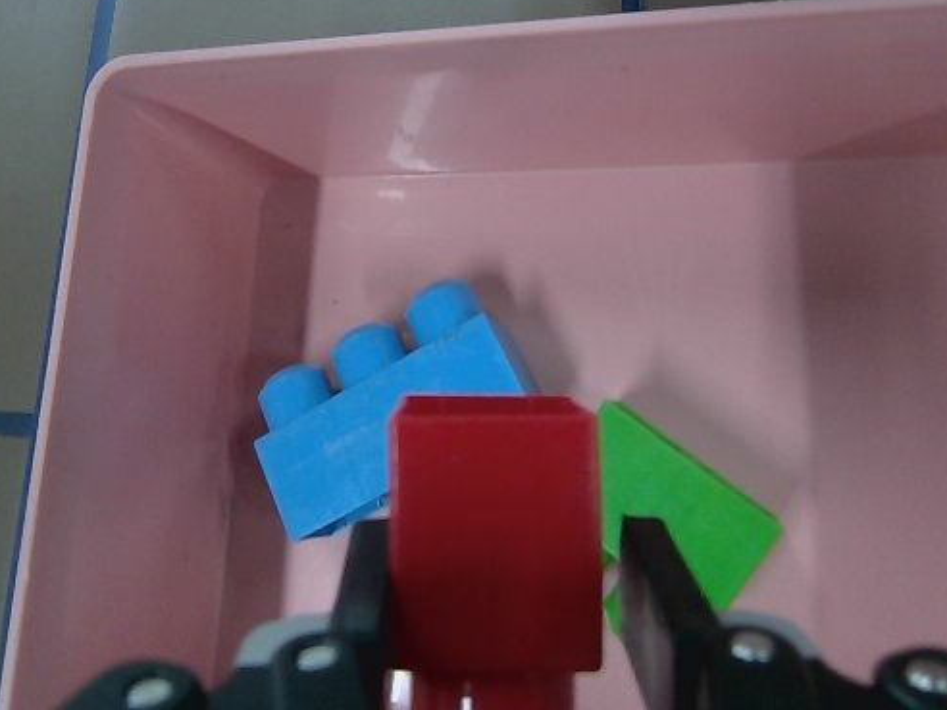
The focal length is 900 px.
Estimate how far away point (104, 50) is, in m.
0.422
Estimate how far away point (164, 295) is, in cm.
31.5
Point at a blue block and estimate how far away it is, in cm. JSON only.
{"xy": [324, 455], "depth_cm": 30.6}
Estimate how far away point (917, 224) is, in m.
0.302
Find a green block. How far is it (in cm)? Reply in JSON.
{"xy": [726, 532], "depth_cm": 26.4}
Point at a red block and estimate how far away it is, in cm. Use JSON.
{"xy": [495, 474], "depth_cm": 14.0}
